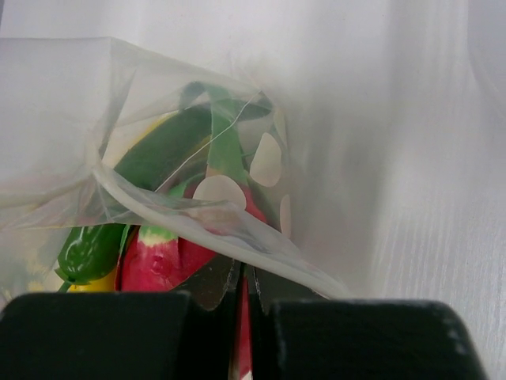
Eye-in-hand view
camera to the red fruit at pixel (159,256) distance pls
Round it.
15 cm

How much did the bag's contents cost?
I can't tell the cost from the photo.

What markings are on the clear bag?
Pale, rounded spots.

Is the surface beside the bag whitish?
Yes, the surface beside the bag is whitish.

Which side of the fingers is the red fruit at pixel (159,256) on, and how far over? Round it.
left by 4 cm

